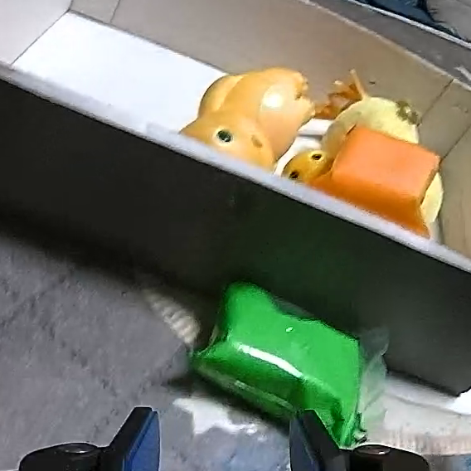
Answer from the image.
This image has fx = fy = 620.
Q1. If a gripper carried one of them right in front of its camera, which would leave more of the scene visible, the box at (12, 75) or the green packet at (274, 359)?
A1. The green packet

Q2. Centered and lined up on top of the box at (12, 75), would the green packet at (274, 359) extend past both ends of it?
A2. No

